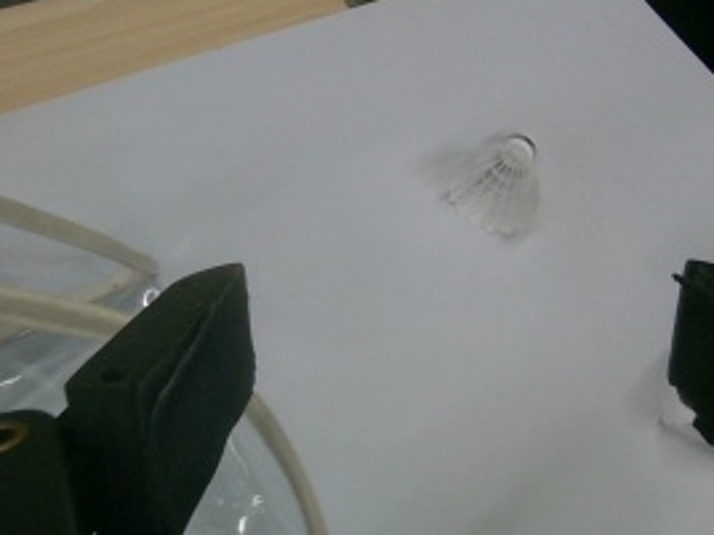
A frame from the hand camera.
| the white shuttlecock @ column 494, row 192 measured width (inches) | 2 |
| the white shuttlecock @ column 494, row 192 z-depth (inches) | 16 |
